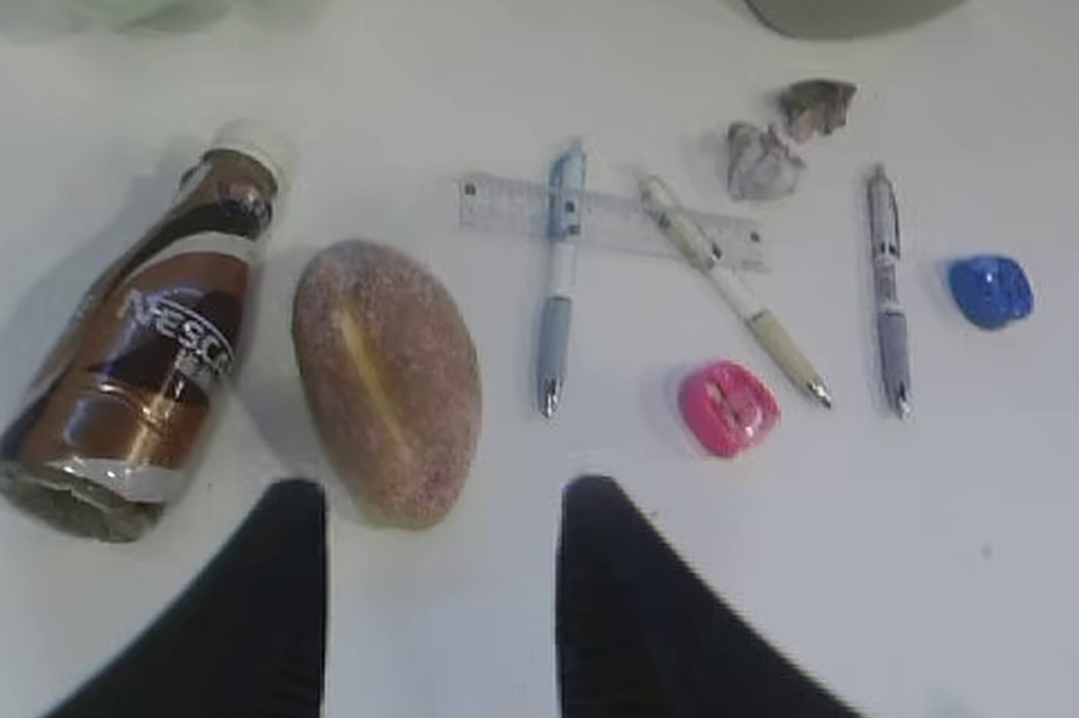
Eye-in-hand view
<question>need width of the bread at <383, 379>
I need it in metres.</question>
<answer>Close to 0.063 m.</answer>
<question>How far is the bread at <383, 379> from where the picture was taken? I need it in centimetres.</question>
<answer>Depth: 38.4 cm.</answer>
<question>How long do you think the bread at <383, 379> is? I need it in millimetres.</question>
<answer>Best guess, 110 mm.</answer>
